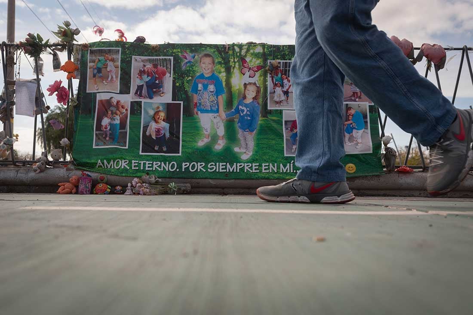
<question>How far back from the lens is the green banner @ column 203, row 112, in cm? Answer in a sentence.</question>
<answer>The distance from the camera to the green banner @ column 203, row 112 is 292.6 cm.</answer>
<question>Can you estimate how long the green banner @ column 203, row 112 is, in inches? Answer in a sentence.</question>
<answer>The true length of the green banner @ column 203, row 112, not its pixel size, is 70.8 in.</answer>
